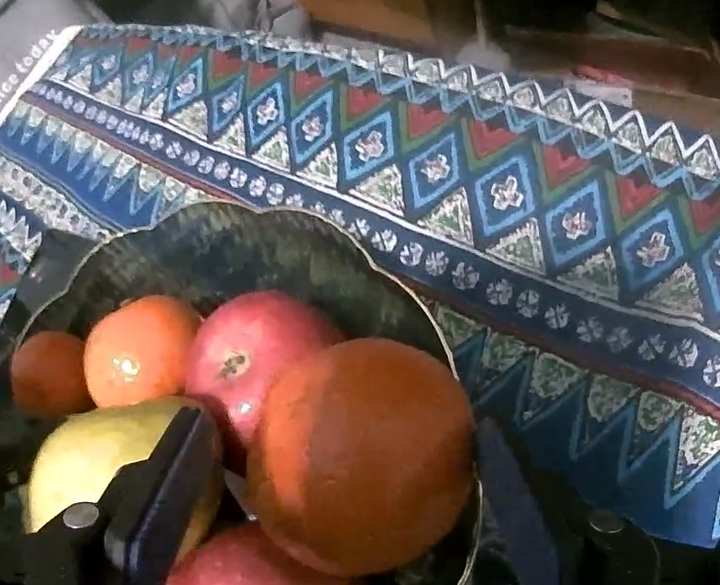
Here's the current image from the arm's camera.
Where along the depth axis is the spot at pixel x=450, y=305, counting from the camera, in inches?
approx. 8.4 in
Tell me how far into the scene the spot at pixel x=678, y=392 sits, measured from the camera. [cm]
approx. 14.7 cm
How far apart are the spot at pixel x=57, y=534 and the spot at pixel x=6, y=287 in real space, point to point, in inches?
approx. 13.2 in
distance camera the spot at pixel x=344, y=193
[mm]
approx. 246 mm
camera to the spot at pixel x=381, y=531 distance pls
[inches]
approx. 4.3 in
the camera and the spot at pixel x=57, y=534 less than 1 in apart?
no
